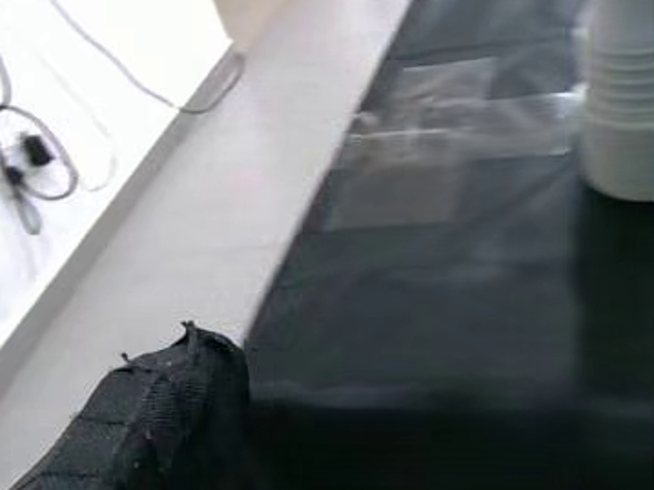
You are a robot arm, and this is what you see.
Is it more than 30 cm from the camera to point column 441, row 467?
No.

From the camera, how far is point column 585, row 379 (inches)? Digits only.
9

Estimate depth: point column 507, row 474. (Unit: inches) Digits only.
9

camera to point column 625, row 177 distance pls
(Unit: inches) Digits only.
11

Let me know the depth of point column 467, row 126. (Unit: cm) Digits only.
35

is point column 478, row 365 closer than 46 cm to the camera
Yes.

